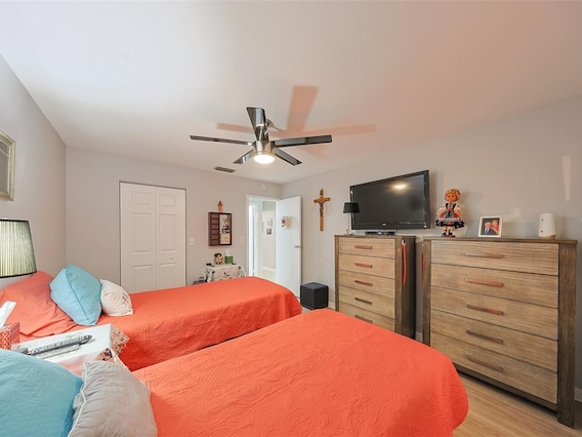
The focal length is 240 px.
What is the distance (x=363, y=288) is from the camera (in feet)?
10.2

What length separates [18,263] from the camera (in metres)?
1.02

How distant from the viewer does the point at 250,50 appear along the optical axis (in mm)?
1430

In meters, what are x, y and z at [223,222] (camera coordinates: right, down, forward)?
(-1.28, 0.07, 4.47)

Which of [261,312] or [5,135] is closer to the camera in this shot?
[5,135]

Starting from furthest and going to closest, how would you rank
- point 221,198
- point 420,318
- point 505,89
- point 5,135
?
1. point 221,198
2. point 420,318
3. point 505,89
4. point 5,135

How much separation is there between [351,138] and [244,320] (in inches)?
91.5

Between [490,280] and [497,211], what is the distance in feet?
2.62

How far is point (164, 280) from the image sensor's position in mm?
3744

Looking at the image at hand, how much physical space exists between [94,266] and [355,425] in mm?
3713

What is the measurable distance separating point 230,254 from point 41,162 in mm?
2871

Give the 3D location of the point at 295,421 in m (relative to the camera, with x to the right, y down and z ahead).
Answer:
(0.02, 0.80, 0.94)

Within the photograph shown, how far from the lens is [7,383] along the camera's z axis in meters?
0.65

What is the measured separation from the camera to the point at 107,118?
7.36 ft

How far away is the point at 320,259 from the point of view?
4.47 m

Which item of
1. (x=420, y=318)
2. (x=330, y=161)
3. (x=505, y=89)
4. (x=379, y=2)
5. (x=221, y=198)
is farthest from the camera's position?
(x=221, y=198)

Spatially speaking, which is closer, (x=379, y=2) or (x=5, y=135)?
(x=379, y=2)

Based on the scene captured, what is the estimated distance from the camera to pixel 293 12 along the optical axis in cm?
120

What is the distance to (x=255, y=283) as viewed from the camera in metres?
3.07

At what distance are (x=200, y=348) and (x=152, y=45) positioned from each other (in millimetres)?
2260

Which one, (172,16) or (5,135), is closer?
(172,16)

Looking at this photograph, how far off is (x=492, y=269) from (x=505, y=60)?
1.56 m

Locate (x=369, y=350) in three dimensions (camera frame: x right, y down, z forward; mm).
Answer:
(469, 795, 1455)
